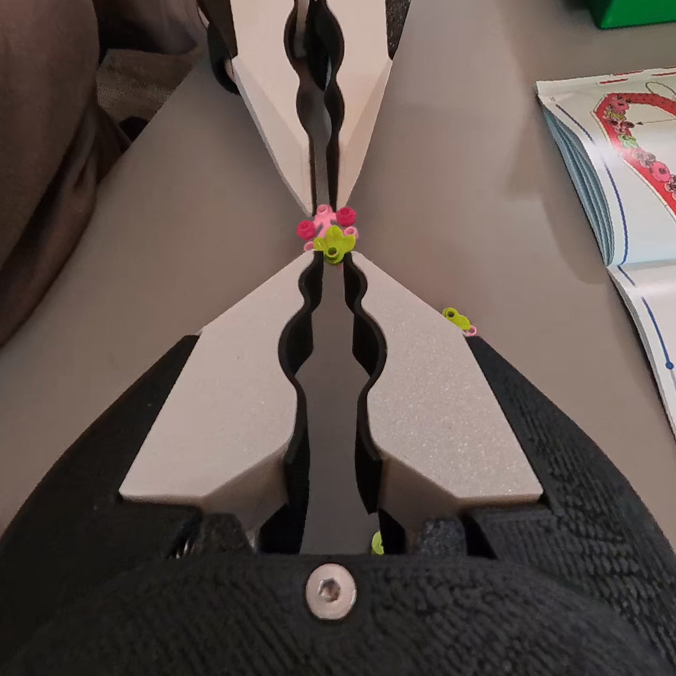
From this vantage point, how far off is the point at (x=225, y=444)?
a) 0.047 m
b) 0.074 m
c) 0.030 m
b) 0.074 m
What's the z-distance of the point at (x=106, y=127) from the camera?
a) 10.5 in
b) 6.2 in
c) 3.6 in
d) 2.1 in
a) 10.5 in
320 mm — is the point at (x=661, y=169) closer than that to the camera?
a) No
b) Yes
b) Yes
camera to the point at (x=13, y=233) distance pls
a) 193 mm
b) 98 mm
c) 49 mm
a) 193 mm
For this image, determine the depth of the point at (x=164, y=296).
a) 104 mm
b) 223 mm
b) 223 mm
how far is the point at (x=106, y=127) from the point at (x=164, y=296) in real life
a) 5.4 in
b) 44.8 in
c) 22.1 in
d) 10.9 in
a) 5.4 in
